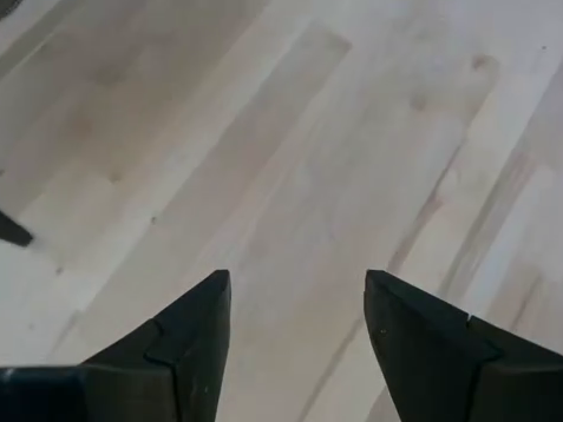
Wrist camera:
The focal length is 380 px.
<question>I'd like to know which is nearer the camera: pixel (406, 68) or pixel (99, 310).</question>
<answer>The closer one is pixel (99, 310).</answer>
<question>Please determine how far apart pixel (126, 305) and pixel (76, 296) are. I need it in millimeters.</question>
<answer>Estimated: 42 mm.</answer>
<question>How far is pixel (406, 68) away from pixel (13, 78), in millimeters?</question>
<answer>roughly 375 mm</answer>
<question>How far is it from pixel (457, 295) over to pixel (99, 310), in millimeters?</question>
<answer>The distance is about 304 mm.</answer>
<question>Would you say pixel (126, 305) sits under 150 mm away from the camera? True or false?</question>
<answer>False</answer>
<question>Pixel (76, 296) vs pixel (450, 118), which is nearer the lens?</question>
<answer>Should be pixel (76, 296).</answer>
